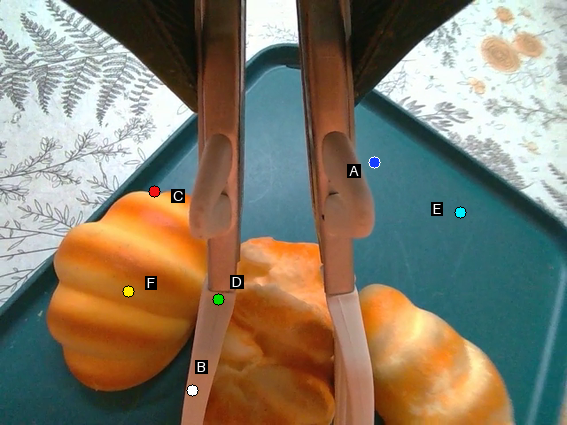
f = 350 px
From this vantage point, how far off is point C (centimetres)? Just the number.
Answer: 19.4
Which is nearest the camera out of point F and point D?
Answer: point D
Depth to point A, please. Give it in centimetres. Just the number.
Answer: 23.2
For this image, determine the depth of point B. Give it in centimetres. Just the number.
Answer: 10.2
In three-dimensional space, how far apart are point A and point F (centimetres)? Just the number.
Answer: 16.9
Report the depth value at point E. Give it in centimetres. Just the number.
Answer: 23.3
